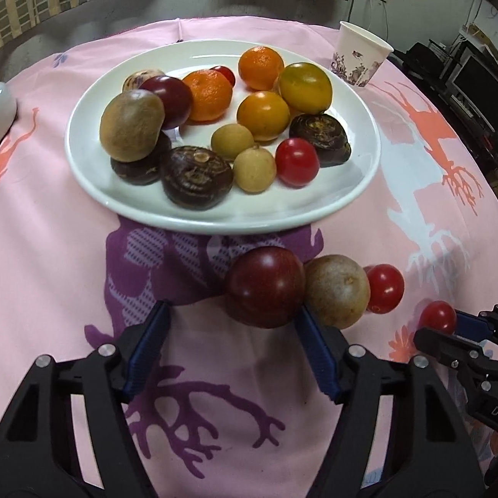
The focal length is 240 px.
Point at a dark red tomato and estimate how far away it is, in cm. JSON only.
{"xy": [265, 290], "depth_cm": 9.7}
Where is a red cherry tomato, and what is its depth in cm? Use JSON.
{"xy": [384, 287], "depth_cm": 11.4}
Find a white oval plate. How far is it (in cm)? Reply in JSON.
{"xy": [339, 199], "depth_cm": 11.7}
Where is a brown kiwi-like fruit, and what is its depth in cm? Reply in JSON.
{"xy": [131, 126], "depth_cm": 9.9}
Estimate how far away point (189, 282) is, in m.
0.129
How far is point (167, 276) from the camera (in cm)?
12.8
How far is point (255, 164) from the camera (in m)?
0.128
